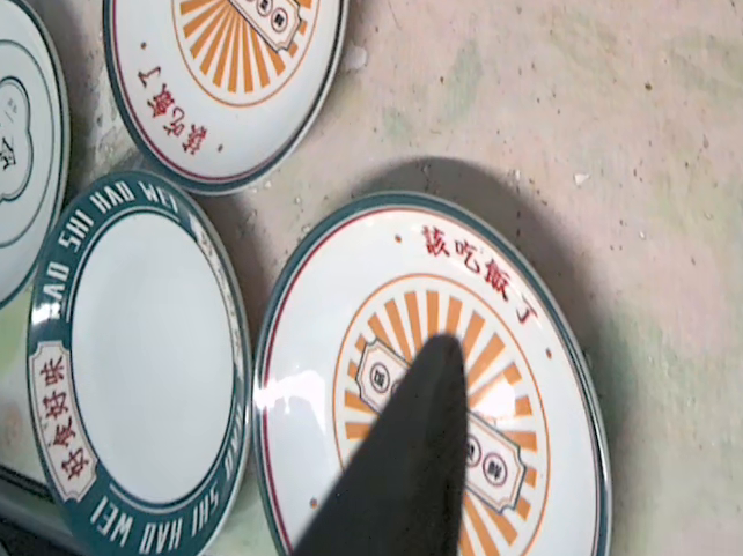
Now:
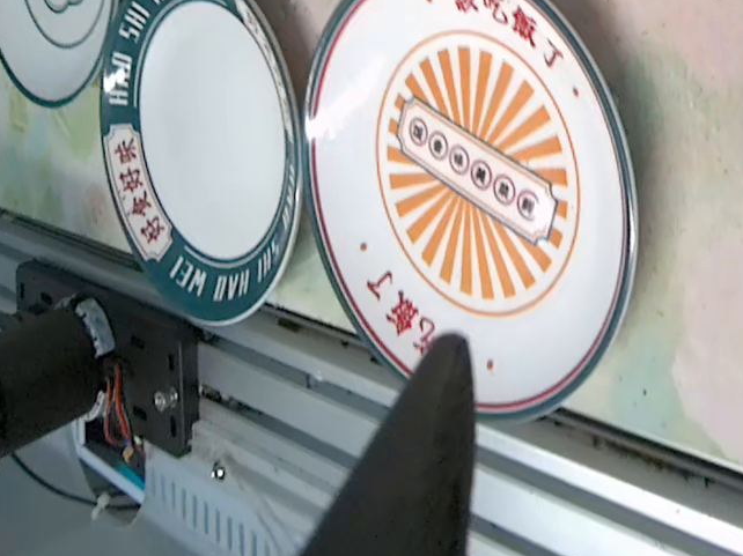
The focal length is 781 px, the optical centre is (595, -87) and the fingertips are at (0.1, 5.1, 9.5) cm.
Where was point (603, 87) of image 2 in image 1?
[576, 350]
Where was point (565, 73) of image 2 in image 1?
[538, 332]
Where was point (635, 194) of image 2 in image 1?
[608, 467]
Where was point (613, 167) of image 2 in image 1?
[585, 436]
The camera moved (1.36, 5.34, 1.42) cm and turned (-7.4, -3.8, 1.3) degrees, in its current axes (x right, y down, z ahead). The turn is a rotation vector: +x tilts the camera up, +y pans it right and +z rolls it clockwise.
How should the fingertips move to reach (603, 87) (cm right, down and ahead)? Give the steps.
Match in image 1: (576, 350)
Lens distortion: small, but non-square pixels can throw off triangulation
Depth by eye ≈ 28.6 cm
Right of the camera ≈ 0.3 cm
Down from the camera ≈ 5.9 cm
From the fingertips = (right, down, depth) - fingertips = (0.3, 5.9, 28.6) - (0.1, 5.1, 9.5) = (0.2, 0.8, 19.1) cm
Between the fingers? no
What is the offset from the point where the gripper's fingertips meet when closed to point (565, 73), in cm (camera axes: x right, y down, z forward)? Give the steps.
Match in image 1: (538, 332)
Lens distortion: small, but non-square pixels can throw off triangulation
Depth by eye ≈ 30.6 cm
Right of the camera ≈ -1.2 cm
Down from the camera ≈ 5.9 cm
From the fingertips = (right, down, depth) - fingertips = (-1.2, 5.9, 30.6) - (0.1, 5.1, 9.5) = (-1.3, 0.8, 21.1) cm
Between the fingers? no
